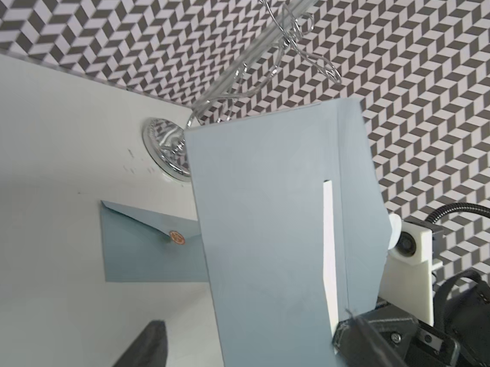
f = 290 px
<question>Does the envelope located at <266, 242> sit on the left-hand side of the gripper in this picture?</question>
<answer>No</answer>
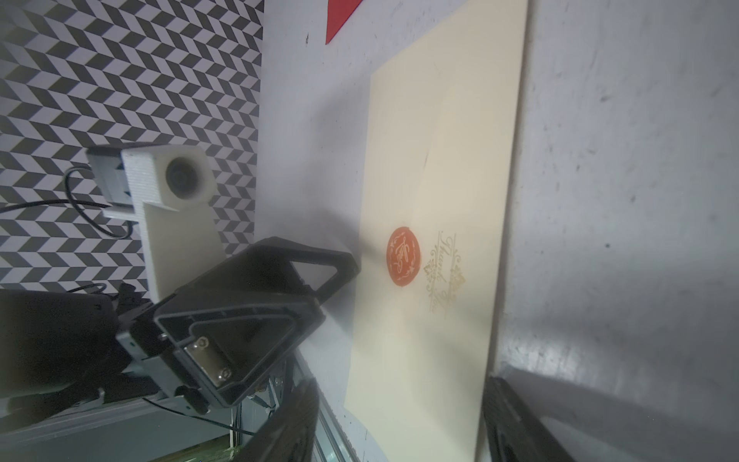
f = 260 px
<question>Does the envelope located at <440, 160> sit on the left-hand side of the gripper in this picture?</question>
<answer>No</answer>
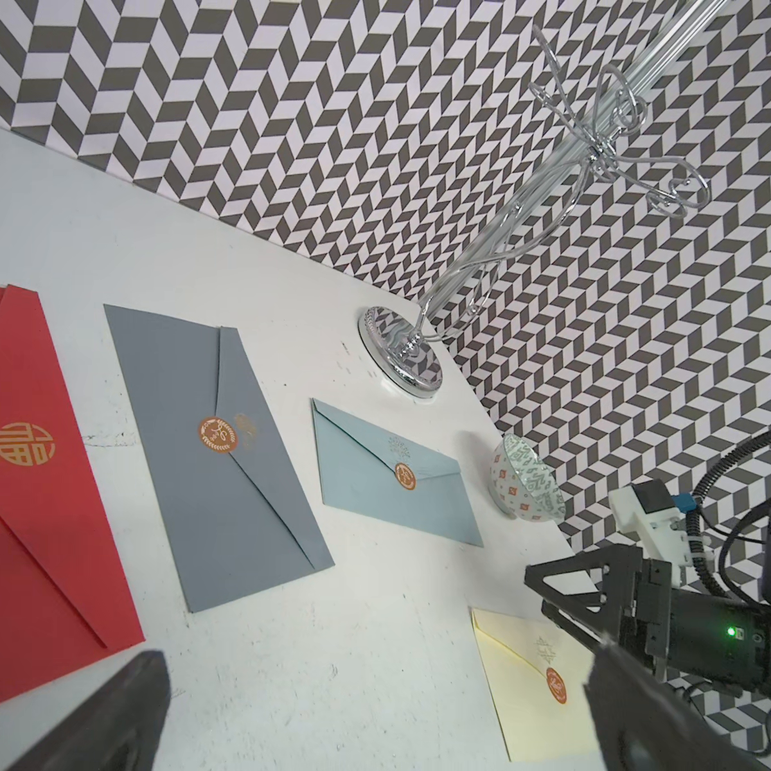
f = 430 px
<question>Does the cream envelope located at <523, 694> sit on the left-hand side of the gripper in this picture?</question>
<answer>No</answer>
